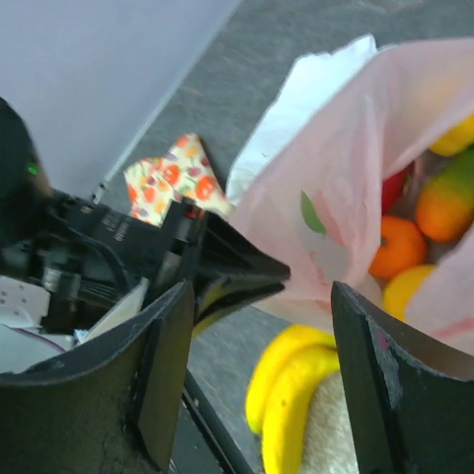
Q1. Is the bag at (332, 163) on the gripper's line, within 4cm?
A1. no

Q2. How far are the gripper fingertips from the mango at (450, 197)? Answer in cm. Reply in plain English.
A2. roughly 31.7cm

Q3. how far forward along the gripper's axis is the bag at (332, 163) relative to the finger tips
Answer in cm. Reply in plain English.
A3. 16.5cm in the pointing direction.

